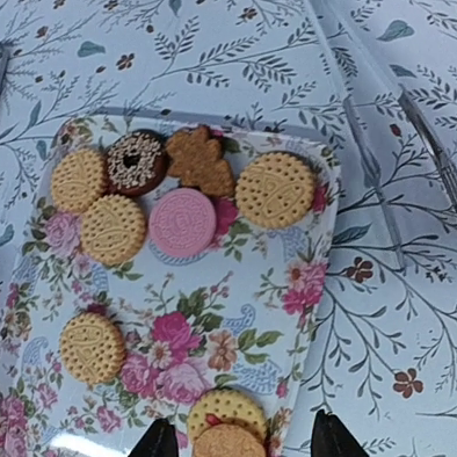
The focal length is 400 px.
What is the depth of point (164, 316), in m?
0.243
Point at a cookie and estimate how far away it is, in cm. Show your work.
Pixel: (275, 193)
Edges: (237, 190), (313, 190)
Size in the image = 313 - 237 = 76 px
Physical size ≈ 4.6 cm
Depth = focal length · physical size / size in the image = 400 · 4.6 / 76 = 24.2 cm
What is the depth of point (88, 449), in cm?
23.3
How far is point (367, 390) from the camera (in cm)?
21.4
